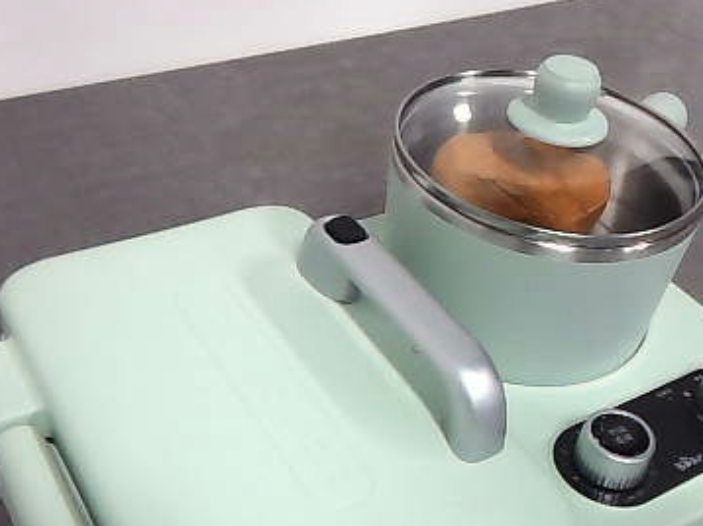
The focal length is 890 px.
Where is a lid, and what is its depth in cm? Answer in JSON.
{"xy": [539, 159], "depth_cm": 44.1}
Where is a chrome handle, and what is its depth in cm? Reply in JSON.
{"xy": [348, 265], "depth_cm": 39.2}
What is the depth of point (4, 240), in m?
0.57
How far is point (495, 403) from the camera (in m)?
0.35
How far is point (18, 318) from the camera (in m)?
0.40
